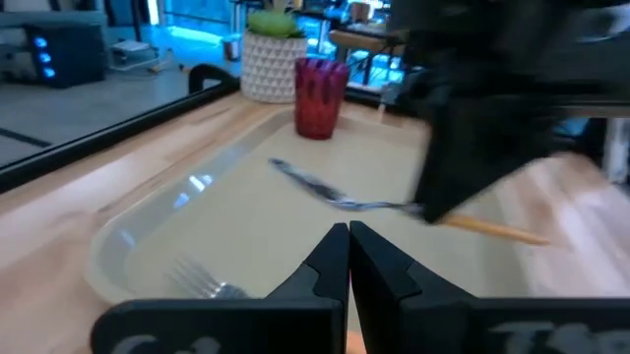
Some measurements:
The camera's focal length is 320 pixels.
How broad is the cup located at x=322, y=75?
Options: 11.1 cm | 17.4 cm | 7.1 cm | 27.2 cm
7.1 cm

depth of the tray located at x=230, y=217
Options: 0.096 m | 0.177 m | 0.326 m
0.326 m

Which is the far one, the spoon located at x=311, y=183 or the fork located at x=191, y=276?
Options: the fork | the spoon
the spoon

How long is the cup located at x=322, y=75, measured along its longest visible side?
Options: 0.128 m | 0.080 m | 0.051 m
0.128 m

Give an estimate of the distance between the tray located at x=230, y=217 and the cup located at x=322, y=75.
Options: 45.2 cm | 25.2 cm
25.2 cm

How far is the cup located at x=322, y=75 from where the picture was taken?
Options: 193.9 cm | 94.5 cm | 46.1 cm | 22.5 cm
46.1 cm

